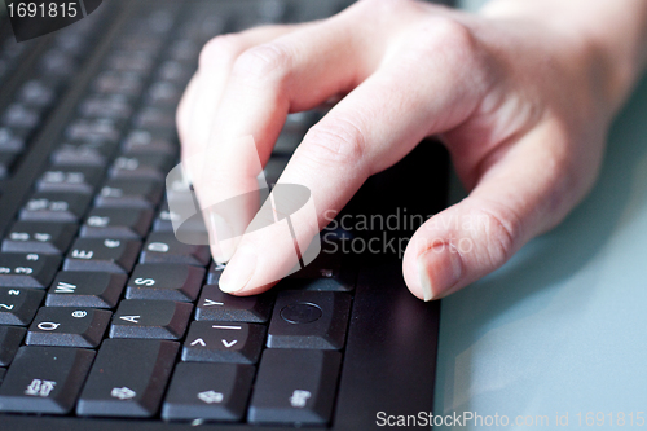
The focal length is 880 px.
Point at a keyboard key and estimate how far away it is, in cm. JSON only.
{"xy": [128, 378], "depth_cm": 18.0}
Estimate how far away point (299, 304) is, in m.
0.196
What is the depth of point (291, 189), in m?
0.206
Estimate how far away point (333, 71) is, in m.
0.230
